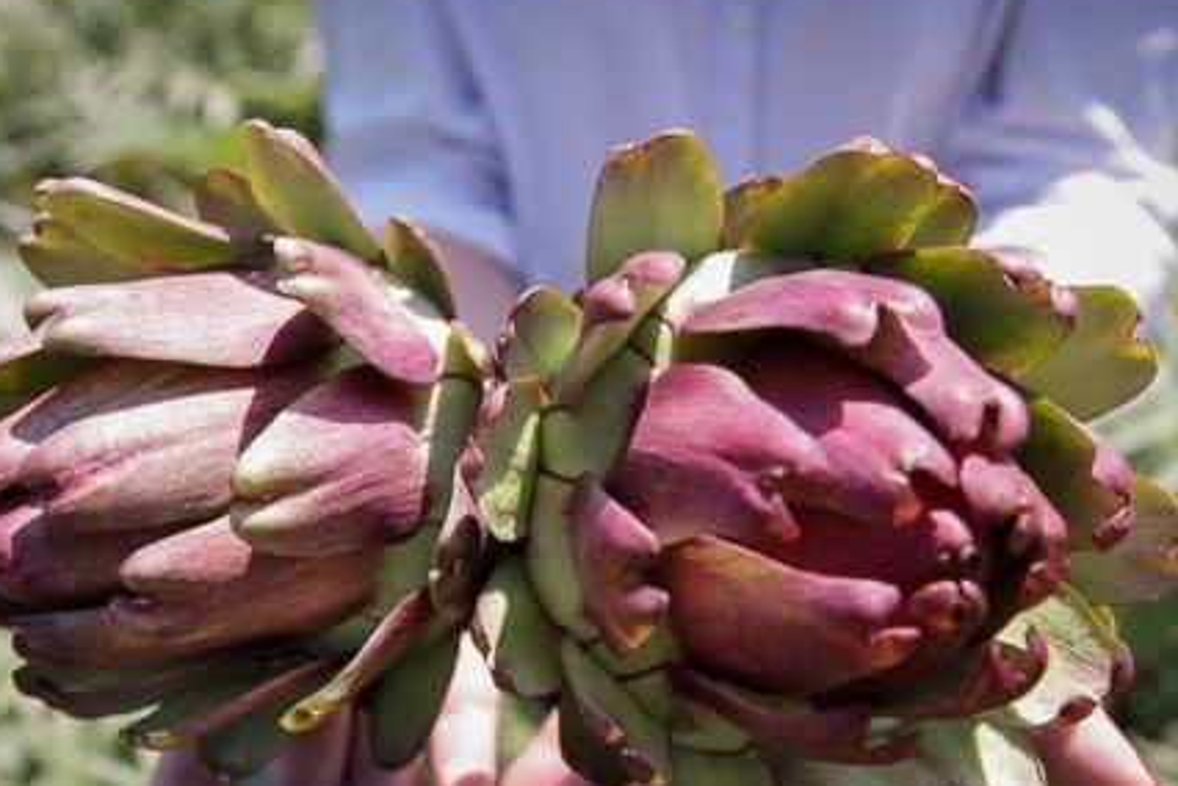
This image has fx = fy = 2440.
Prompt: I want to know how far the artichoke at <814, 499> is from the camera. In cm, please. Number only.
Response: 38.7

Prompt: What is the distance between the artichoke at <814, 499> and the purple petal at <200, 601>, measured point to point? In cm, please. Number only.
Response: 10.3

